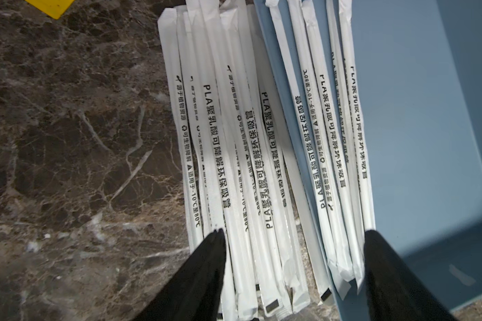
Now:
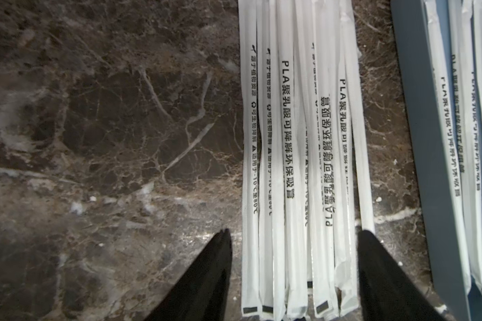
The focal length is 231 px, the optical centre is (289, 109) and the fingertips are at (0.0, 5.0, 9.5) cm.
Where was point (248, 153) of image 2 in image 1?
[185, 172]
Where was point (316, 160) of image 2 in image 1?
[245, 169]
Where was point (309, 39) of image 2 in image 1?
[224, 62]
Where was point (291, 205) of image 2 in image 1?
[229, 213]
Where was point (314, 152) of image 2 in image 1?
[243, 162]
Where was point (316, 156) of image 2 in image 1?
[245, 165]
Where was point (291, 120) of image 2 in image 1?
[219, 136]
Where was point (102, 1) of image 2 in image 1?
[40, 59]
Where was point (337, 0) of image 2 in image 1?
[248, 24]
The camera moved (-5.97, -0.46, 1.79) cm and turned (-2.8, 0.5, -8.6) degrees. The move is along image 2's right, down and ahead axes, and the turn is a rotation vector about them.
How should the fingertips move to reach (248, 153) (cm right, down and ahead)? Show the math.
Same point in image 1: (185, 172)
Lens distortion: small
With the camera's turn undone = (185, 172) rotated by (2.8, -0.5, 8.6) degrees = (176, 144)
Disparity in x = 176 − 248 = -72 px
Pixels from centre = 176 − 289 = -113 px
Depth = (focal length × move right − pixels from centre × move ahead) / disparity = (231 × (-5.97) − (-113) × 1.79) / (-72) = (-1379.07 − (-202.27)) / (-72) = -1176.8 / (-72) = 16.3 cm
Right of the camera ≈ -2.9 cm
Down from the camera ≈ 2.9 cm
From the fingertips = (right, down, depth) − fingertips = (-2.9, 2.9, 16.3) − (0.0, 5.0, 9.5) = (-2.9, -2.1, 6.8) cm
Is that point where the fingertips would close? no
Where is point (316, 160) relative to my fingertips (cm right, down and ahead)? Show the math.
Same point in image 1: (245, 169)
Lens distortion: small
With the camera's turn undone = (245, 169) rotated by (2.8, -0.5, 8.6) degrees = (236, 150)
Disparity in x = 236 − 316 = -80 px
Pixels from centre = 236 − 289 = -53 px
Depth = (focal length × move right − pixels from centre × move ahead) / disparity = (231 × (-5.97) − (-53) × 1.79) / (-80) = (-1379.07 − (-94.87)) / (-80) = -1284.2 / (-80) = 16.1 cm
Right of the camera ≈ 1.9 cm
Down from the camera ≈ 3.3 cm
From the fingertips = (right, down, depth) − fingertips = (1.9, 3.3, 16.1) − (0.0, 5.0, 9.5) = (1.9, -1.7, 6.6) cm
Is that point where the fingertips would close? no
